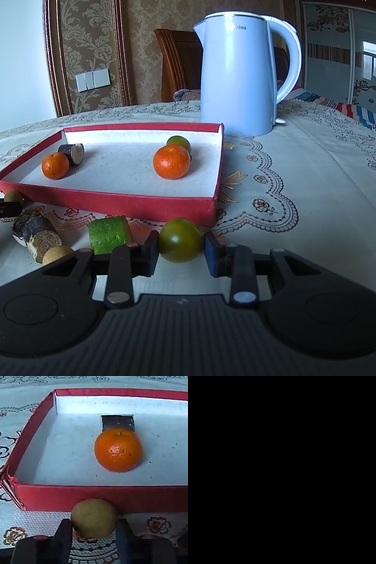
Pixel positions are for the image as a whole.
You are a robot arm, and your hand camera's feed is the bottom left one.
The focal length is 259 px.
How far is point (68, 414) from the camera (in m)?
0.336
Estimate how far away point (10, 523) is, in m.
0.183
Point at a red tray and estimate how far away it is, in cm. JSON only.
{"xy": [165, 498], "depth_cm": 17.8}
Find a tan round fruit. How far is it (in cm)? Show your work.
Location: (94, 518)
Edges: (94, 498), (94, 539)
Size in the image = 539 - 498 = 41 px
Physical size: about 2.6 cm
Depth = focal length * physical size / size in the image = 259 * 2.6 / 41 = 16.4 cm
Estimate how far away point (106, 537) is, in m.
0.173
